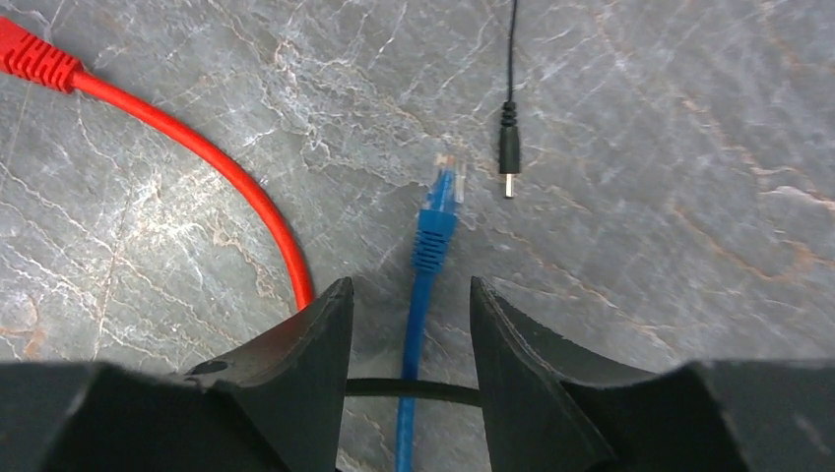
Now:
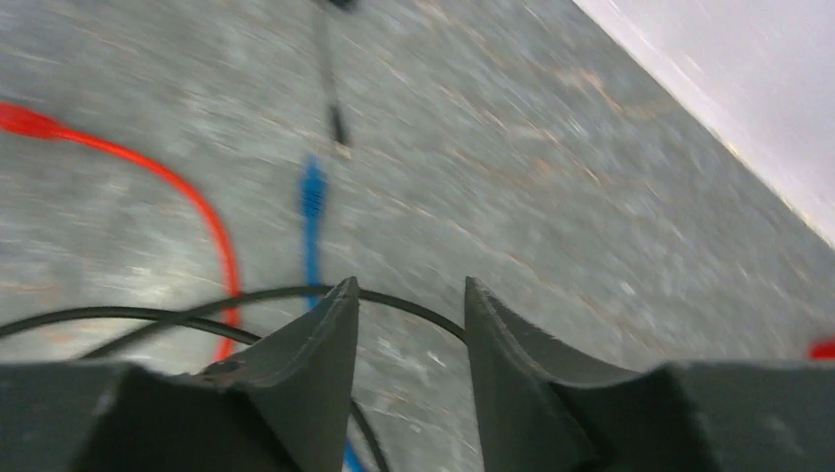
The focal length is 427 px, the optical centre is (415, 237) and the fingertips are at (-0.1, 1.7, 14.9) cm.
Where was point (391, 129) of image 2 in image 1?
[589, 156]
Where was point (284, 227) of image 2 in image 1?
[388, 290]
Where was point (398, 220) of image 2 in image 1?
[562, 305]
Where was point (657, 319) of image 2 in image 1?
out of view
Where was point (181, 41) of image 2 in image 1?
out of view
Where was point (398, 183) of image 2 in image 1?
[576, 246]
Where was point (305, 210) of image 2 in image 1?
[418, 263]
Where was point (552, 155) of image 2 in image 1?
[822, 238]
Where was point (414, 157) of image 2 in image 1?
[611, 208]
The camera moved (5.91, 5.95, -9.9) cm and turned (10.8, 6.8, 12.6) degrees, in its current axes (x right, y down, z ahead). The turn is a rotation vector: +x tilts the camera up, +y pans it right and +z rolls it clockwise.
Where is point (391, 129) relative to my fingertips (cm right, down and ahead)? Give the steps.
Same point in image 1: (589, 156)
Lens distortion: small
Corrected for the turn = (589, 156) rotated by (-10.8, -6.8, -12.6) degrees = (518, 210)
Shift in x = 518 − 391 = 127 px
Pixels from centre = 518 − 415 = 103 px
Depth = (focal length × move right − pixels from centre × move ahead) ÷ shift = (427 × 5.91 − 103 × (-9.9)) ÷ 127 = (2523.57 − (-1019.7)) ÷ 127 = 3543.27 ÷ 127 = 27.9 cm
Right of the camera = (x − centre x) × depth ÷ focal length = (391 − 415) × 27.9 ÷ 427 = -1.6 cm
Down from the camera = (y − centre y) × depth ÷ focal length = (129 − 237) × 27.9 ÷ 427 = -7.1 cm
From the fingertips = (right, down, depth) − fingertips = (-1.6, -7.1, 27.9) − (-0.1, 1.7, 14.9) = (-1.5, -8.8, 13.0) cm
Would closing now pinch that exact spot? no
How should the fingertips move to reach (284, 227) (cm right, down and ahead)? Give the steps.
Same point in image 1: (388, 290)
Lens distortion: small
Corrected for the turn = (388, 290) rotated by (-10.8, -6.8, -12.6) degrees = (357, 386)
Shift in y = 386 − 227 = 159 px
Pixels from centre = 386 − 237 = 149 px
Depth = (focal length × move down − pixels from centre × move ahead) ÷ shift = (427 × 5.95 − 149 × (-9.9)) ÷ 159 = (2540.65 − (-1475.1)) ÷ 159 = 4015.75 ÷ 159 = 25.3 cm
Right of the camera = (x − centre x) × depth ÷ focal length = (284 − 415) × 25.3 ÷ 427 = -7.8 cm
Down from the camera = (y − centre y) × depth ÷ focal length = (227 − 237) × 25.3 ÷ 427 = -0.6 cm
From the fingertips = (right, down, depth) − fingertips = (-7.8, -0.6, 25.3) − (-0.1, 1.7, 14.9) = (-7.7, -2.3, 10.4) cm
Would closing now pinch that exact spot? no
